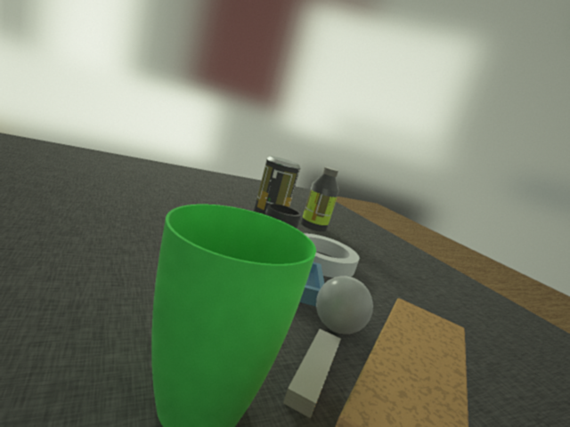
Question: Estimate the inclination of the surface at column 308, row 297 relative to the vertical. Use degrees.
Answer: 0°

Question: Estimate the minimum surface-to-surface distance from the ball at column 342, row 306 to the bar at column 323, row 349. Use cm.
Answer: 1.1 centimetres

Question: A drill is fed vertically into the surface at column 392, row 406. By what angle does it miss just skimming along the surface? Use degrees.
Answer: 90°

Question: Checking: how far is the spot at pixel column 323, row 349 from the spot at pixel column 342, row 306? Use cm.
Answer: 4.5 centimetres

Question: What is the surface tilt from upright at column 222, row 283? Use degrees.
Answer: 0°

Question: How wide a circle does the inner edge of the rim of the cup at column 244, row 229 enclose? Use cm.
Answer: 8.0 centimetres

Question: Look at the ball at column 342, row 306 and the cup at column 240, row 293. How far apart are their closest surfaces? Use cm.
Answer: 10.3 centimetres

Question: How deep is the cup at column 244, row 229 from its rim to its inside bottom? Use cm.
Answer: 11.6 centimetres

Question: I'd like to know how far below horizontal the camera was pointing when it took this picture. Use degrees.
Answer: 14°

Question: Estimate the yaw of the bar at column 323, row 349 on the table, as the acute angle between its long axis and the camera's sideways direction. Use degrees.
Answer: 69°

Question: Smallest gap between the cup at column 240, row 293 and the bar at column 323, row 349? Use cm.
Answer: 2.6 centimetres

